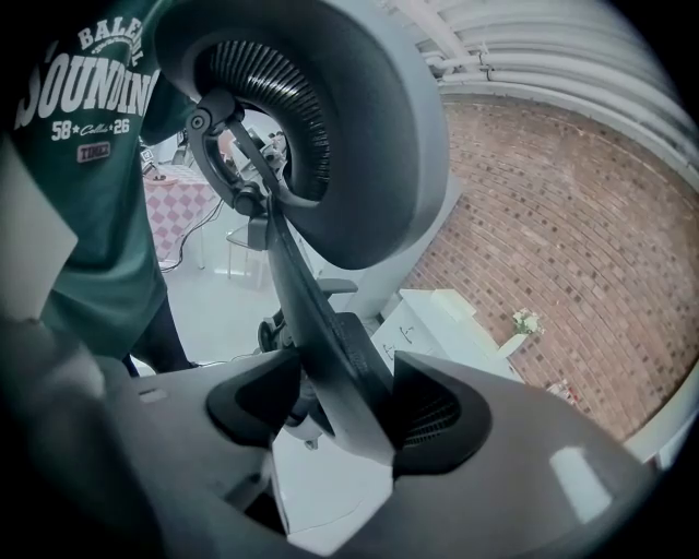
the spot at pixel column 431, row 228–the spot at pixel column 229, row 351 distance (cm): 173.6
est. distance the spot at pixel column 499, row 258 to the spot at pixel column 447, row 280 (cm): 43.1
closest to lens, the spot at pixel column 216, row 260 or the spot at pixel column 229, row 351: spot at pixel column 229, row 351
